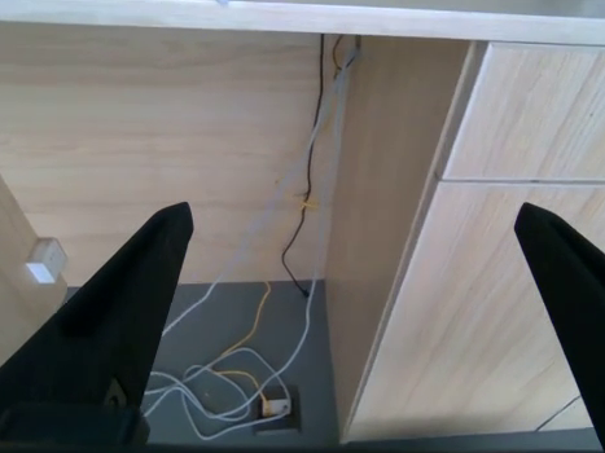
less depth (the spot at pixel (362, 188) vs the spot at pixel (162, 179)):
the spot at pixel (362, 188)
less depth (the spot at pixel (540, 29) vs the spot at pixel (424, 144)):
the spot at pixel (540, 29)
less depth (the spot at pixel (333, 432) vs the spot at pixel (434, 280)):
the spot at pixel (434, 280)
